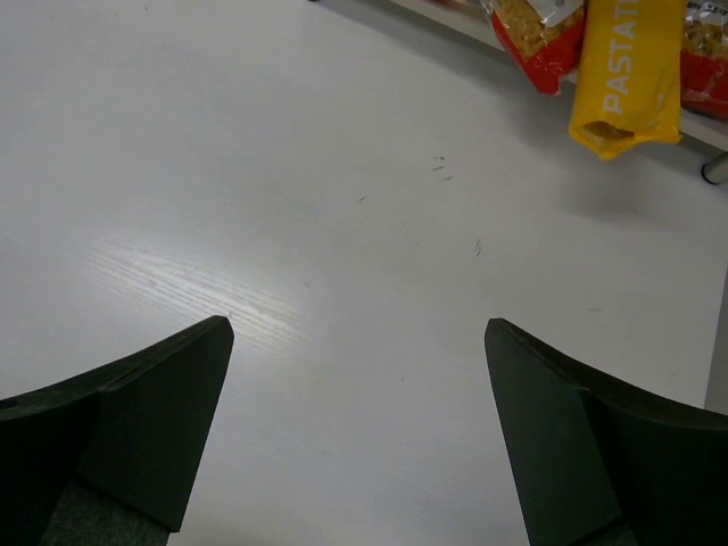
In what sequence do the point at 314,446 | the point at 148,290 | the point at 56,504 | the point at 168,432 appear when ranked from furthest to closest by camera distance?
1. the point at 148,290
2. the point at 314,446
3. the point at 168,432
4. the point at 56,504

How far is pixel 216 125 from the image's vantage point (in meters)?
0.436

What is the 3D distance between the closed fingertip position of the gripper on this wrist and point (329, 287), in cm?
25.5

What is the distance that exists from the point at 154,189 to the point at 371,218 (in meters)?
0.207

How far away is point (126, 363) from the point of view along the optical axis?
101mm

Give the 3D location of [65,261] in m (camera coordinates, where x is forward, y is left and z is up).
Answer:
(0.398, 0.279, 0.008)

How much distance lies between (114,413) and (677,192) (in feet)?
1.664

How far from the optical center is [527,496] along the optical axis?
11.0cm

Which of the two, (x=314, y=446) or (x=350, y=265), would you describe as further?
(x=350, y=265)

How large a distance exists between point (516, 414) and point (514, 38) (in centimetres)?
32.3

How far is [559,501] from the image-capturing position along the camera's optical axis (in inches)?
3.59

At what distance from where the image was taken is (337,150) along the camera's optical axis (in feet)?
1.425

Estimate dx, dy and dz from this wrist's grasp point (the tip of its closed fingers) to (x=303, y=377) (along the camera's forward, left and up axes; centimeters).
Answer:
(23.3, 5.5, -7.3)

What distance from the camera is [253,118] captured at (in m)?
0.440

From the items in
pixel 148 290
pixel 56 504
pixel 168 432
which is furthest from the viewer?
pixel 148 290

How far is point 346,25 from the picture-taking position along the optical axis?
47.0 centimetres

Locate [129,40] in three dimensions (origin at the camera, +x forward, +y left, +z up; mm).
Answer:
(457, 254, 237)

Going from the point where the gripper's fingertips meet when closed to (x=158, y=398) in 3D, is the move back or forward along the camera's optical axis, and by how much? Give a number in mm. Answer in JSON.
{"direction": "back", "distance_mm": 48}

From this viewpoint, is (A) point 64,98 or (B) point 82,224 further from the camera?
(A) point 64,98

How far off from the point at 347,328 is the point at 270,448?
11.8 cm

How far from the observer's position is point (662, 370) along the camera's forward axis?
1.296 feet

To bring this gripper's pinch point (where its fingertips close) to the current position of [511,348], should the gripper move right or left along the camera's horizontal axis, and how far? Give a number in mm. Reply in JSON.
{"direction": "right", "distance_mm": 44}

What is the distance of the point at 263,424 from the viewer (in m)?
0.371

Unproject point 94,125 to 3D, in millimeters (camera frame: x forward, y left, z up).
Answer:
(432, 273, 141)

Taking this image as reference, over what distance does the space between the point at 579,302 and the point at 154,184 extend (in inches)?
16.18

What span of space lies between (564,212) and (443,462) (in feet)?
0.840

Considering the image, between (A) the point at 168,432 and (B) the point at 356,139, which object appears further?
(B) the point at 356,139
